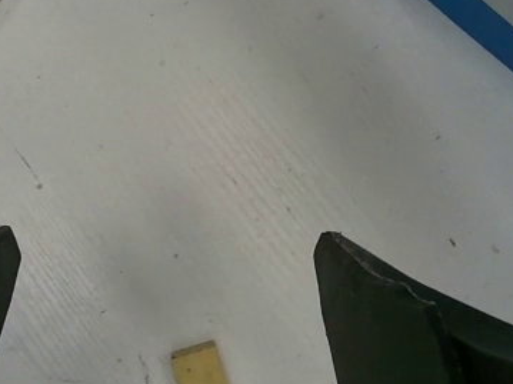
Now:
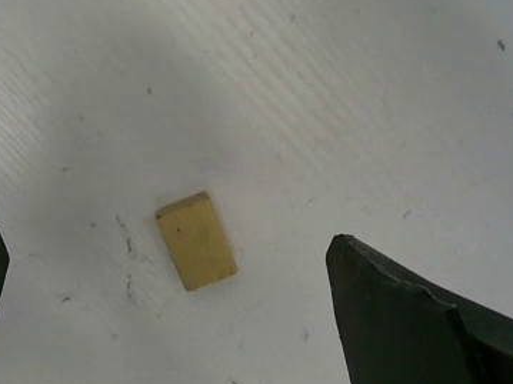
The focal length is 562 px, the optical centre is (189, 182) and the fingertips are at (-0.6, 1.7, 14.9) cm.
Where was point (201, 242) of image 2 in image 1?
[206, 382]
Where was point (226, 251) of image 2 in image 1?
out of view
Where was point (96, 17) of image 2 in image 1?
[142, 198]
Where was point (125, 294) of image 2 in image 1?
out of view
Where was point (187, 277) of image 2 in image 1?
out of view
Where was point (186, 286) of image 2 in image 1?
out of view
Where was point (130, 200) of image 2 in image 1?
[152, 342]
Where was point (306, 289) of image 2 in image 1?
out of view
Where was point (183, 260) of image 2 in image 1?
out of view
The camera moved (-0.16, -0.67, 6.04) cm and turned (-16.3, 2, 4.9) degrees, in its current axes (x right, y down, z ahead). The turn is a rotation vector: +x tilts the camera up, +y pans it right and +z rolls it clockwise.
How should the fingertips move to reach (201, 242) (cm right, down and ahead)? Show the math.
Match in image 1: (206, 382)
Lens distortion: small, but the point shifts too little to triangulate reliably
Depth ≈ 21.1 cm
Right of the camera = (x − centre x) × depth ÷ focal length = (201 − 189) × 21.1 ÷ 562 = 0.5 cm
Down from the camera = (y − centre y) × depth ÷ focal length = (242 − 182) × 21.1 ÷ 562 = 2.3 cm
From the fingertips = (right, down, depth) − fingertips = (0.5, 2.3, 21.1) − (-0.6, 1.7, 14.9) = (1.1, 0.6, 6.2) cm
Is that point where the fingertips would close? no
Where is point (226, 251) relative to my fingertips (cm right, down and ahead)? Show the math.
Match in image 1: out of view, so can't triangulate
Depth ≈ 21.3 cm
Right of the camera = (x − centre x) × depth ÷ focal length = (226 − 189) × 21.3 ÷ 562 = 1.4 cm
Down from the camera = (y − centre y) × depth ÷ focal length = (251 − 182) × 21.3 ÷ 562 = 2.6 cm
From the fingertips = (right, down, depth) − fingertips = (1.4, 2.6, 21.3) − (-0.6, 1.7, 14.9) = (2.0, 0.9, 6.4) cm
Is that point where the fingertips would close? no
